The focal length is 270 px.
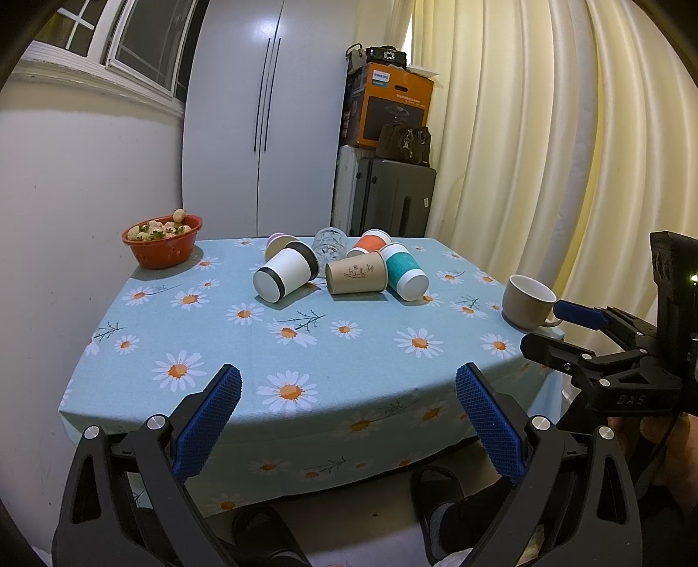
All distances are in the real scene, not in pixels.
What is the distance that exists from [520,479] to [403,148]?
1.482 metres

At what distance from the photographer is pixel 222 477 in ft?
0.811

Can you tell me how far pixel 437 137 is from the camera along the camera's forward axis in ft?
4.311

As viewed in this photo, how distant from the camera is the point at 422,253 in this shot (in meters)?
0.673

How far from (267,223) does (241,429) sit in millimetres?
1661

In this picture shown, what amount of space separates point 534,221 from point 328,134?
132.6cm

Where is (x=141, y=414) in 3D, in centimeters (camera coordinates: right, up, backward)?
(-20.5, -12.1, -18.6)

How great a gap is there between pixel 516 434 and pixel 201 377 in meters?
0.287

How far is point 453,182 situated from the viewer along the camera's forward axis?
127.2 centimetres

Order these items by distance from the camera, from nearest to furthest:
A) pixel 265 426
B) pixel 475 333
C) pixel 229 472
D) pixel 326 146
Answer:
pixel 265 426, pixel 229 472, pixel 475 333, pixel 326 146

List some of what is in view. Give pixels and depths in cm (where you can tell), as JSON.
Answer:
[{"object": "worktop", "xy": [227, 349], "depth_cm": 29.4}, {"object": "glass", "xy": [329, 244]}]

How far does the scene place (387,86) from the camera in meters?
1.203

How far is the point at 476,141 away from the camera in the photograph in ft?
3.456

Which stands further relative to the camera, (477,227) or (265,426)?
(477,227)

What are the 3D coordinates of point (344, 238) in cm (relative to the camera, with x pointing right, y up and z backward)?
(-1.0, 10.2, -51.4)

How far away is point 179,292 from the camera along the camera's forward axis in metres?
0.381

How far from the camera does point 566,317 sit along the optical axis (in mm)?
196

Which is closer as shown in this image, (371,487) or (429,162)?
(371,487)
